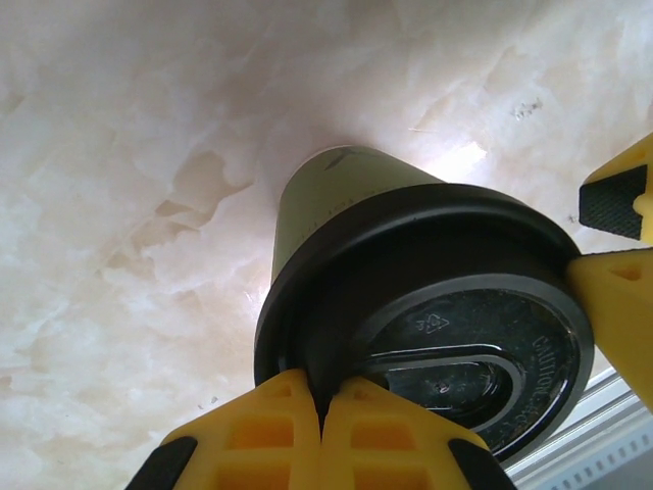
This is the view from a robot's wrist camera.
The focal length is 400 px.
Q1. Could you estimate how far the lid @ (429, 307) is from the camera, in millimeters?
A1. Approx. 82 mm.

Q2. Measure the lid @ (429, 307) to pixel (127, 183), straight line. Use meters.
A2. Approx. 0.149 m.

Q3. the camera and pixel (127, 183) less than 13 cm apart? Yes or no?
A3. No.

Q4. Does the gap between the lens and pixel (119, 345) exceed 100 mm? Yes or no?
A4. Yes.

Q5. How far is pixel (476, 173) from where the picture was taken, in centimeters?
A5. Approx. 20.5 cm.

